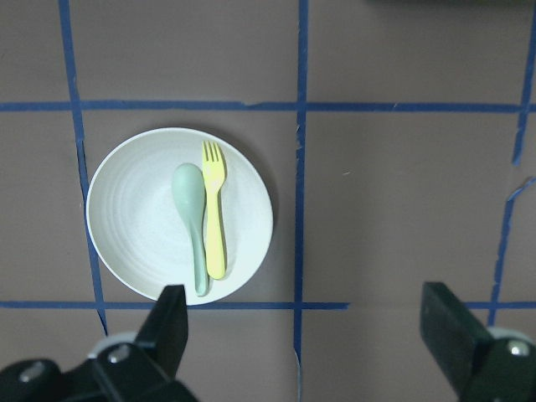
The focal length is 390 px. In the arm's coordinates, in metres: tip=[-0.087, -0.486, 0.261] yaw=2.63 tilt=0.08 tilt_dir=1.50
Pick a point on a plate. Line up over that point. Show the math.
Plate: at (138, 234)
Going straight down, the gripper lands at: (282, 165)
Gap right in the picture ≈ -0.166 m
Gap up in the picture ≈ -0.077 m
Picture right, in the arm's axes = (cos(yaw), sin(yaw)) = (cos(2.63), sin(2.63)) = (-0.872, 0.490)
Picture up, in the arm's axes = (-sin(yaw), cos(yaw)) = (-0.490, -0.872)
Move = gap right · picture right + gap up · picture up = -0.166 · (-0.872, 0.490) + (-0.077) · (-0.490, -0.872) = (0.182, -0.014) m
New position = tip + move = (-0.087, -0.486) + (0.182, -0.014) = (0.095, -0.500) m
Length of the move = √(0.182² + (-0.014)²) = 0.183 m
Lined up to begin with (within 0.02 m)? 0.183 ≥ 0.02, so no
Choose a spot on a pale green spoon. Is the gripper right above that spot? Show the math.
Pale green spoon: at (187, 182)
Going straight down, the gripper lands at: (282, 165)
Gap right in the picture ≈ -0.103 m
Gap up in the picture ≈ -0.013 m
Picture right, in the arm's axes = (cos(yaw), sin(yaw)) = (cos(2.63), sin(2.63)) = (-0.872, 0.490)
Picture up, in the arm's axes = (-sin(yaw), cos(yaw)) = (-0.490, -0.872)
Move = gap right · picture right + gap up · picture up = -0.103 · (-0.872, 0.490) + (-0.013) · (-0.490, -0.872) = (0.096, -0.039) m
New position = tip + move = (-0.087, -0.486) + (0.096, -0.039) = (0.009, -0.525) m
Length of the move = √(0.096² + (-0.039)²) = 0.104 m
Lined up (within 0.02 m)? 0.104 ≥ 0.02, so no
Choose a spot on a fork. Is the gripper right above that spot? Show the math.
Fork: at (213, 158)
Going straight down, the gripper lands at: (282, 165)
Gap right in the picture ≈ -0.074 m
Gap up in the picture ≈ 0.010 m
Picture right, in the arm's axes = (cos(yaw), sin(yaw)) = (cos(2.63), sin(2.63)) = (-0.872, 0.490)
Picture up, in the arm's axes = (-sin(yaw), cos(yaw)) = (-0.490, -0.872)
Move = gap right · picture right + gap up · picture up = -0.074 · (-0.872, 0.490) + 0.010 · (-0.490, -0.872) = (0.060, -0.045) m
New position = tip + move = (-0.087, -0.486) + (0.060, -0.045) = (-0.027, -0.531) m
Length of the move = √(0.060² + (-0.045)²) = 0.075 m
Lined up (within 0.02 m)? 0.075 ≥ 0.02, so no
